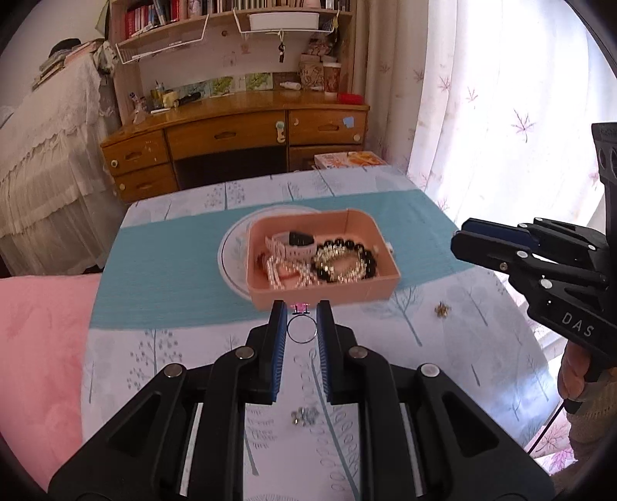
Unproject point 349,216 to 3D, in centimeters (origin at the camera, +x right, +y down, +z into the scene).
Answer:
(6.9, -3.8, 34.6)

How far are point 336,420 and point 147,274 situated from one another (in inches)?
12.80

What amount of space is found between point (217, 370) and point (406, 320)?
25.8cm

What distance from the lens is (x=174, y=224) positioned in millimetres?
391

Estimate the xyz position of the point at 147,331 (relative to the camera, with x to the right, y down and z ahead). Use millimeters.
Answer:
(-198, 114, 242)

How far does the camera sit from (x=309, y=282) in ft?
0.968

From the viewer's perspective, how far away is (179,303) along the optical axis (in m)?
0.276

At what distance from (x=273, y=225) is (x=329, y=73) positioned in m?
0.934

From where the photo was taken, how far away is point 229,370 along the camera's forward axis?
65mm

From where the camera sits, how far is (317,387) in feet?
0.688

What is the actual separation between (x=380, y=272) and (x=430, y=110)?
581mm

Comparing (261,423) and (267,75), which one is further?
(267,75)

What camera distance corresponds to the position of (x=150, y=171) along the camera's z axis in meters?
0.830

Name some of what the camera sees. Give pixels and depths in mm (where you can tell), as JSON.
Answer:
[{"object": "wooden desk", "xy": [235, 135], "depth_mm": 827}, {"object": "dark bead bracelet", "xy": [347, 262]}, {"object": "pale flower clip", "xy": [305, 415], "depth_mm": 188}, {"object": "thin silver ring", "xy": [302, 332]}, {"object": "white watch", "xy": [289, 247]}, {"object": "gold charm", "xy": [442, 309], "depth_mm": 264}]

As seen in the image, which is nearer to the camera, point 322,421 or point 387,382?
point 387,382

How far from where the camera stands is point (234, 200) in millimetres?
439

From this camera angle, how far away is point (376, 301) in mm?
284

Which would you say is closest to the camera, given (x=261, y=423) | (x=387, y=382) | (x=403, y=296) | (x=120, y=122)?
(x=387, y=382)
